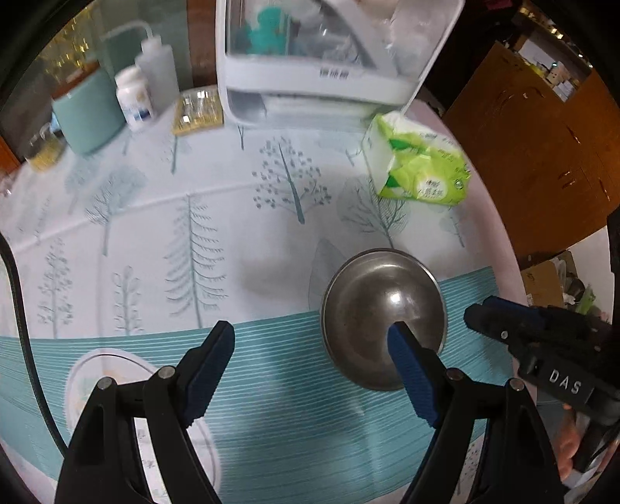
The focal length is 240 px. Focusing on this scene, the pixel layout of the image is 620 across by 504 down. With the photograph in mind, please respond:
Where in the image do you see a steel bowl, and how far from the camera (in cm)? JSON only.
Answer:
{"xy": [382, 306], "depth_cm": 18.7}

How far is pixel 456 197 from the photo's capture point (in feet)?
0.86

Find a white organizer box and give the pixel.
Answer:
(329, 50)

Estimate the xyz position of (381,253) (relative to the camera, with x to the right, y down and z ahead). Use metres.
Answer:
(0.056, -0.007, 0.177)

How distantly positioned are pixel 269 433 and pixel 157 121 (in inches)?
16.62

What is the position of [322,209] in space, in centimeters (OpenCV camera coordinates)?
(1.5, -5.7, 24.9)

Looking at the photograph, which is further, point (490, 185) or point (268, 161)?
point (490, 185)

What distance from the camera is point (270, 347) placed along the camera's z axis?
0.20 metres

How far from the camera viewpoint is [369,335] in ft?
0.58

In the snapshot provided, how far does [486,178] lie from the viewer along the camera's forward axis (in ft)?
4.26

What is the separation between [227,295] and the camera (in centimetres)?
20.4

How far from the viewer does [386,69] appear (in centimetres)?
20.1

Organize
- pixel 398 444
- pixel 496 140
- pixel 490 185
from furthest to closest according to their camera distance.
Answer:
pixel 490 185
pixel 496 140
pixel 398 444

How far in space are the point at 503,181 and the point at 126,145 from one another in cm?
190.0

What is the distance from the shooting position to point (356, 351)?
0.536ft

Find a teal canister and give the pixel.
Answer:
(87, 113)

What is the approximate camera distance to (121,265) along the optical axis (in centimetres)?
19.0

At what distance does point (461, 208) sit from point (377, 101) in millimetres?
195

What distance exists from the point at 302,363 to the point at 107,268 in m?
0.22
